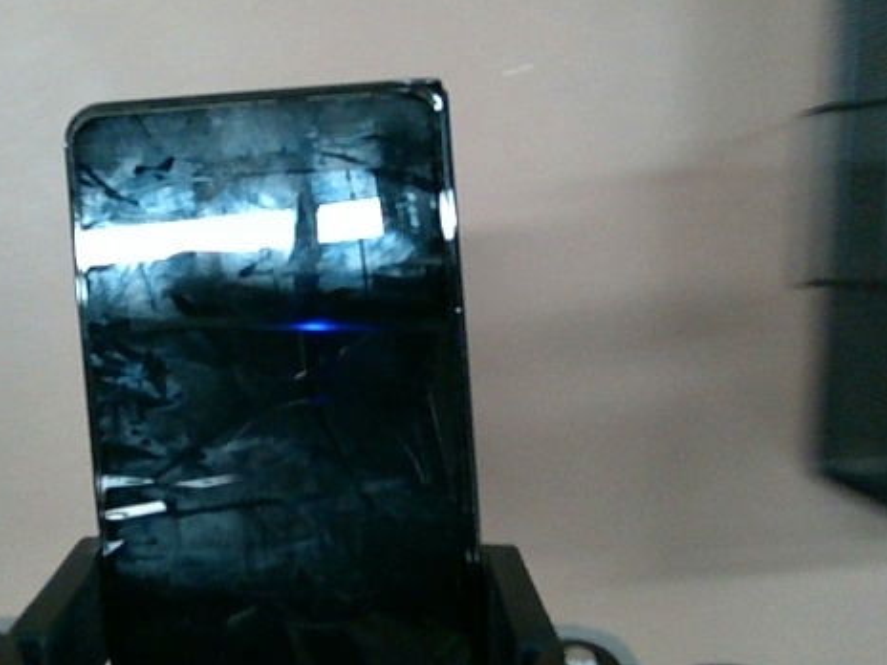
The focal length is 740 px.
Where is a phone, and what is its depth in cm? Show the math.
Location: (266, 251)
Endpoints: (92, 443), (469, 415)
Apparent span = sqrt((469 - 92)^2 + (443 - 415)^2) = 378 px
Real span ≈ 7.0 cm
Depth = focal length * real span / apparent span = 740 * 7.0 / 378 = 13.7 cm
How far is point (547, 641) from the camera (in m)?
0.12
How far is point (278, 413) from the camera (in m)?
0.14
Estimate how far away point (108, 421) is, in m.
0.14
